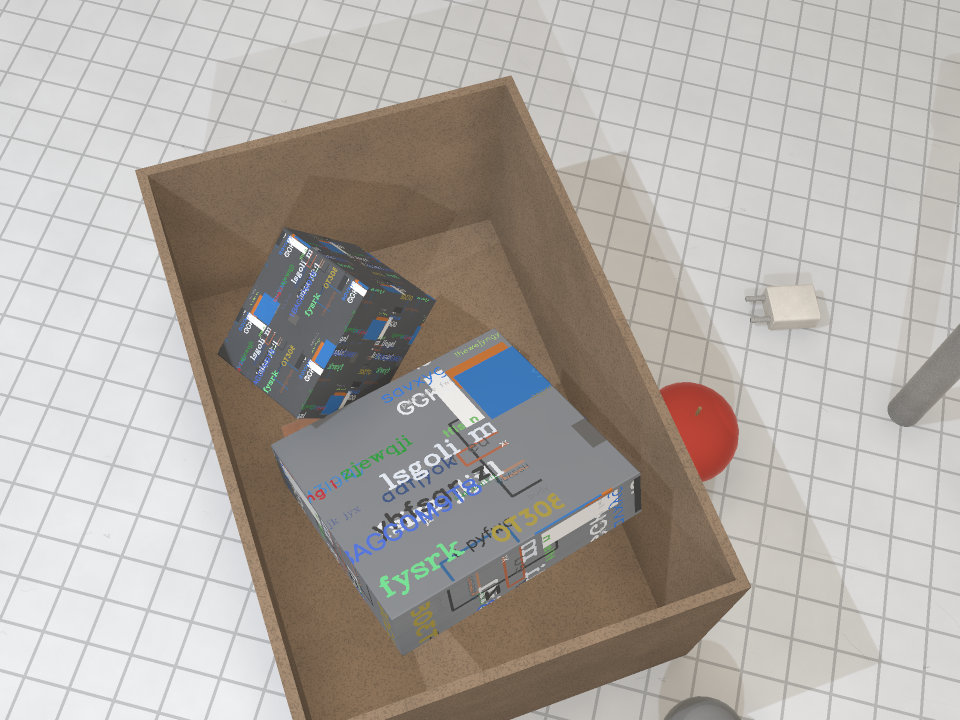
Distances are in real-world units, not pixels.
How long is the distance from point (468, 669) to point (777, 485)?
0.266 m

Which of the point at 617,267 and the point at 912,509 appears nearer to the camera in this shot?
the point at 912,509

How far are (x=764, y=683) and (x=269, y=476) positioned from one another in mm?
374

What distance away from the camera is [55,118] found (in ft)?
3.215

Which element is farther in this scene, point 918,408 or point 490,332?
point 918,408

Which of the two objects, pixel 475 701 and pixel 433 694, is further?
pixel 475 701

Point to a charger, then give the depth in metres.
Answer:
[788,307], 0.918 metres

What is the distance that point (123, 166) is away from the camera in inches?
37.90

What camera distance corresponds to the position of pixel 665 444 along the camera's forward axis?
0.708 m

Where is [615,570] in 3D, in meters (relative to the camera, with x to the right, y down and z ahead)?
(0.096, 0.148, 0.831)

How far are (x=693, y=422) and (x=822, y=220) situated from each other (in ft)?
0.872

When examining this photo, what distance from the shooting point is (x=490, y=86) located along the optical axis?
80.6 cm

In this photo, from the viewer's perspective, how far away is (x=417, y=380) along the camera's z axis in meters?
0.757

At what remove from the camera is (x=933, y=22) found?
108.3 cm

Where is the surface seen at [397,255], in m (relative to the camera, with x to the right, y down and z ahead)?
(-0.066, -0.083, 0.936)

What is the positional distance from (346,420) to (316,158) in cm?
18.9

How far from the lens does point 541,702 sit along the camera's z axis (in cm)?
76.5

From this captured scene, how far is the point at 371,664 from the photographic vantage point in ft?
2.600
